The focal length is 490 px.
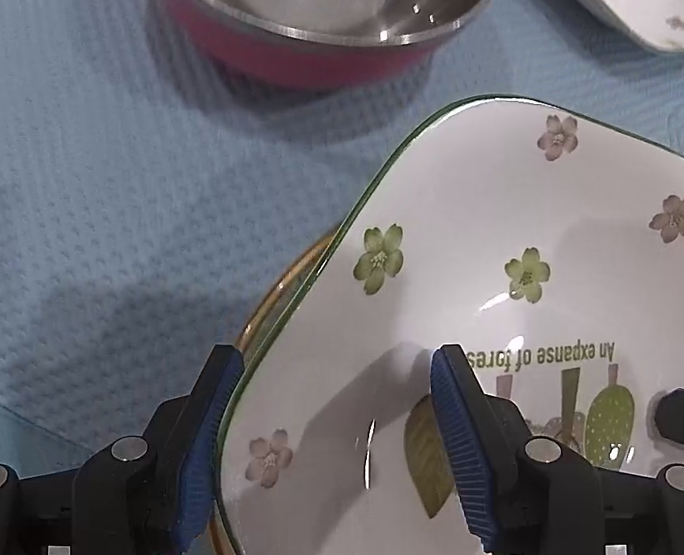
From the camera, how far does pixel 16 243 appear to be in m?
0.126

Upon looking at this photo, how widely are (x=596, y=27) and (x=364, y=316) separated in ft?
0.664

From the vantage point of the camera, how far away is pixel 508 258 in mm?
131

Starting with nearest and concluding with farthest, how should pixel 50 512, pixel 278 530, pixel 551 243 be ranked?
pixel 50 512, pixel 278 530, pixel 551 243

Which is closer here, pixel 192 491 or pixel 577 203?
pixel 192 491

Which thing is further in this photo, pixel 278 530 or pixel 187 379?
pixel 187 379

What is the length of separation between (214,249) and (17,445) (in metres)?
0.091

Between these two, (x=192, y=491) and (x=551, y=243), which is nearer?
(x=192, y=491)

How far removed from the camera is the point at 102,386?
13.1 cm

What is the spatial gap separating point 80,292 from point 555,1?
0.238 metres

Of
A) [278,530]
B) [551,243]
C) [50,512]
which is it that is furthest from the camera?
[551,243]

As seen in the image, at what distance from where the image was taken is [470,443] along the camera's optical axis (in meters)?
0.088

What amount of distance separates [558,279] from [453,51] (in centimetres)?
9.9

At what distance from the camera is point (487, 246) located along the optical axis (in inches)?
5.03

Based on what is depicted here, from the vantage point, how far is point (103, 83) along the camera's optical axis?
0.446 feet

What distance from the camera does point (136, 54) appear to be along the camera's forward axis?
13.9 centimetres

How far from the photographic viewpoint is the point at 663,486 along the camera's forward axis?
6.5 cm

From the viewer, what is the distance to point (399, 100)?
0.165 m

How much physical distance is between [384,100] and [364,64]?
51 mm

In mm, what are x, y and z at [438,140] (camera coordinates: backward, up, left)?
(-109, 32, -23)

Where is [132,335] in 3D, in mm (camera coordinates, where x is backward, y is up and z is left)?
(-135, -18, 62)

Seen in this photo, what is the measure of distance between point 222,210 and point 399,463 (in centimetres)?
9.1

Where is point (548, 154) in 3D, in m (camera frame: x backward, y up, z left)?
(-0.118, 0.032, -0.055)
